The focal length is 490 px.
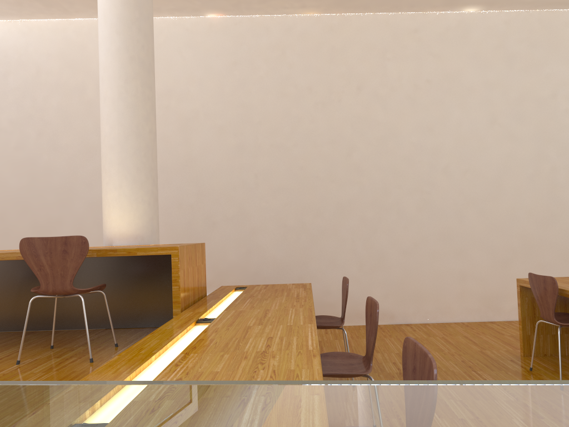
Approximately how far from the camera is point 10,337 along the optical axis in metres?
3.47

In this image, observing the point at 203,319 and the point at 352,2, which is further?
the point at 352,2

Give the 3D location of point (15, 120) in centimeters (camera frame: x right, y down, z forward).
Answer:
(-304, -105, 558)

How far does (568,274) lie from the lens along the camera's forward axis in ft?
17.3

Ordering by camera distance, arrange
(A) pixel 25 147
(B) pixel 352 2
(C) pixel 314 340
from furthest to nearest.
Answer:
(A) pixel 25 147, (B) pixel 352 2, (C) pixel 314 340

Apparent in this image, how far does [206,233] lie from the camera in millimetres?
5449

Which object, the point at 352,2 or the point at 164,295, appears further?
the point at 352,2

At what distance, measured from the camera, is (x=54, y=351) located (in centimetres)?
297

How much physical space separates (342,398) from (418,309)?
15.4 ft

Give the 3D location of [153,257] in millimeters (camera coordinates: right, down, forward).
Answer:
(-971, 326, 3642)

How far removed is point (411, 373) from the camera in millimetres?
1503

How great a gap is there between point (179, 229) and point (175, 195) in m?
0.38

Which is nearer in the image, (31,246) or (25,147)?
(31,246)

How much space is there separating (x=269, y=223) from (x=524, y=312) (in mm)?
2663

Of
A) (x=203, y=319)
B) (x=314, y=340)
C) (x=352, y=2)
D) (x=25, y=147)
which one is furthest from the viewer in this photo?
(x=25, y=147)

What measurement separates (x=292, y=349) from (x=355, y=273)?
361cm

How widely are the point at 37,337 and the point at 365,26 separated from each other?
443cm

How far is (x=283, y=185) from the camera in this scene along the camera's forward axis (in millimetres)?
5432

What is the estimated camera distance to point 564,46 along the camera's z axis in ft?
17.6

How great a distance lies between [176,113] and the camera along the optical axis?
5.51 m

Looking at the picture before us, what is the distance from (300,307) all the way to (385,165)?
2.94m

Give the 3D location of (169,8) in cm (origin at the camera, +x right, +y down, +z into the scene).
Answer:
(-124, -222, 533)

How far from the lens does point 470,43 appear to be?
5.40 metres
